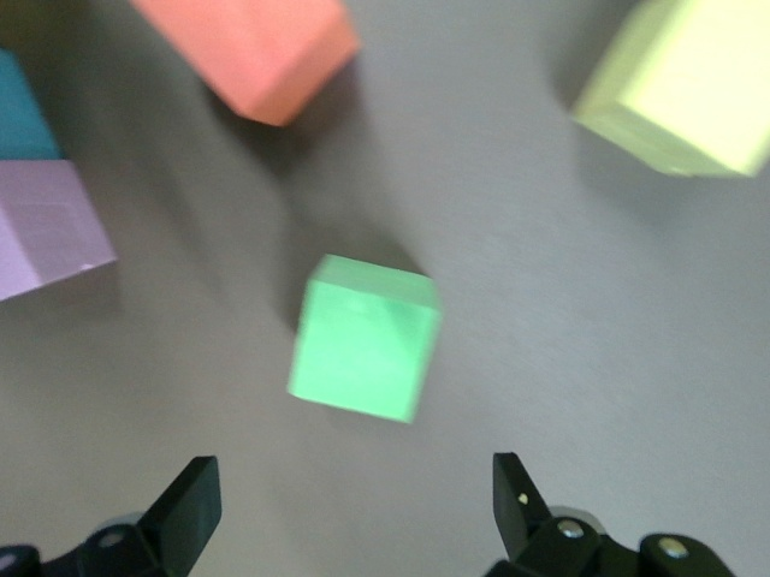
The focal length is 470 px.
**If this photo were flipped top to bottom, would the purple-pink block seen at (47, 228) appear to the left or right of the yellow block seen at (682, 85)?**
left

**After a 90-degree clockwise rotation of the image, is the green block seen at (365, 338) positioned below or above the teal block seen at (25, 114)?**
below

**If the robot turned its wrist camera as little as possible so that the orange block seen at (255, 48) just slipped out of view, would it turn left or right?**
right

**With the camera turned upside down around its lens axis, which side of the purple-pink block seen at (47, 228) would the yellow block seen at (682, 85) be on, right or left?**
left

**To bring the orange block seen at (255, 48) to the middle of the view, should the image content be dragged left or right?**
right

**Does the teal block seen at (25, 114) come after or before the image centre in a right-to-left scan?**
after

